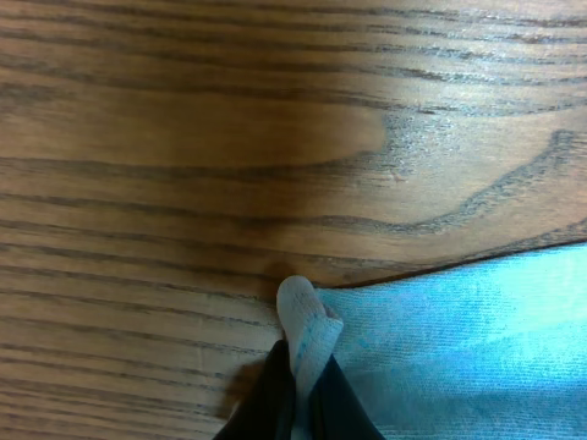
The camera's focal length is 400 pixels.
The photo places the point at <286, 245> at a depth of 3.7 inches.
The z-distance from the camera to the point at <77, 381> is 4.5 inches.
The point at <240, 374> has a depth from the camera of 4.2 inches.
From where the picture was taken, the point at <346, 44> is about 3.2 inches away.
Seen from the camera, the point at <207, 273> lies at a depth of 3.9 inches.
